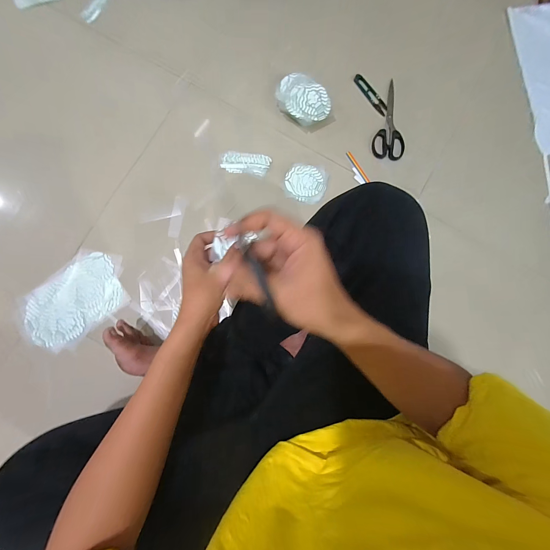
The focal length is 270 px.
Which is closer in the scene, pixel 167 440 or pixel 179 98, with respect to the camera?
pixel 167 440

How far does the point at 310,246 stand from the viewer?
0.246m

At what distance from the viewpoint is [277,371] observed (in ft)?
1.640

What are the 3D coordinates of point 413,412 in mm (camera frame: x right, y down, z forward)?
(170, 170, 331)

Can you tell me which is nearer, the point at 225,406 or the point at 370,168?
the point at 225,406

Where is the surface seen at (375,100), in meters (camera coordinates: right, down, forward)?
(0.235, -0.409, 0.628)

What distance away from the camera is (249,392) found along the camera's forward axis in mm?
471

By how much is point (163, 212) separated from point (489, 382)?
24.20 inches

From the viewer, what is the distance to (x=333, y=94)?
63.2 cm

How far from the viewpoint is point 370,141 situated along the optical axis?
2.036 feet

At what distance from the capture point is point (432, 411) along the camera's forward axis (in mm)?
318

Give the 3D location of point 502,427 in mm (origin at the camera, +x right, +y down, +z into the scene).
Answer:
(218, 146, 258)

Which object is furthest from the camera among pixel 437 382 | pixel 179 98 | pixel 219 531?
pixel 179 98

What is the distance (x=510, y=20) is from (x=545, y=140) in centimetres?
32.2

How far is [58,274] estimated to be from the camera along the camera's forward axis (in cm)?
57.3

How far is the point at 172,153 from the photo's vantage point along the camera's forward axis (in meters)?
0.591

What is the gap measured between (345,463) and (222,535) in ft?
0.495

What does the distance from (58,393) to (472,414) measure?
0.689 meters

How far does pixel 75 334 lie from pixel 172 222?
11.99 inches

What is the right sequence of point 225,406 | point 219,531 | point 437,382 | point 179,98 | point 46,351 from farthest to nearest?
point 179,98 → point 46,351 → point 225,406 → point 437,382 → point 219,531

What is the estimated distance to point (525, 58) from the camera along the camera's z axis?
661 mm

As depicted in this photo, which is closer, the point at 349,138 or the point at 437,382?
the point at 437,382

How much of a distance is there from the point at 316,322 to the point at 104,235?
54.0 cm
